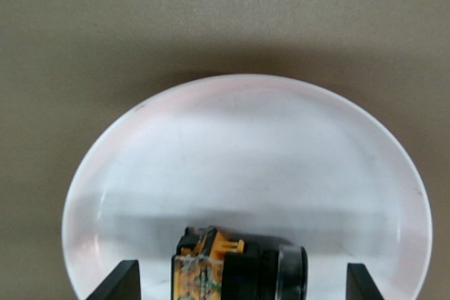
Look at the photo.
Query: Along the approach direction, how far must the gripper still advance to reach the plate at <254, 155>?
Result: 2.1 centimeters.
Query: Could you tell me the side and height adjustment to line the gripper up with the plate at <254, 155>?
Result: Right by 0.3 centimeters; up by 5.2 centimeters.
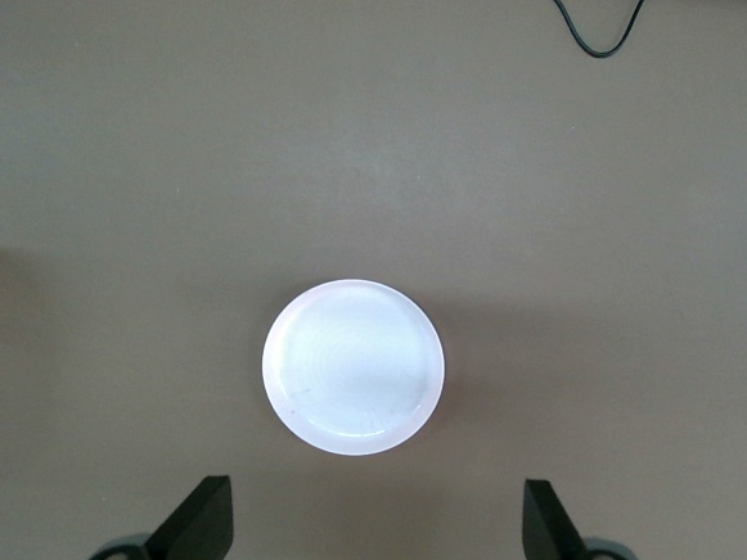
Query: Along the approach direction, how far must the gripper still advance to reach the plate at <352, 352>?
Result: 35.5 centimeters.
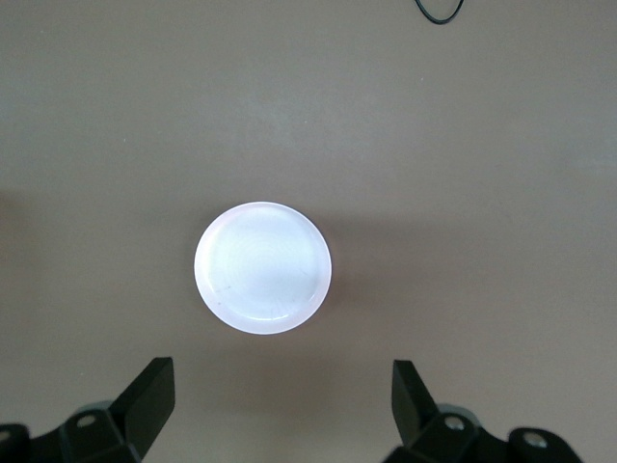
Query: Along the approach direction, how far must the gripper still advance to reach the plate at <262, 256>?
Result: 35.4 centimeters.
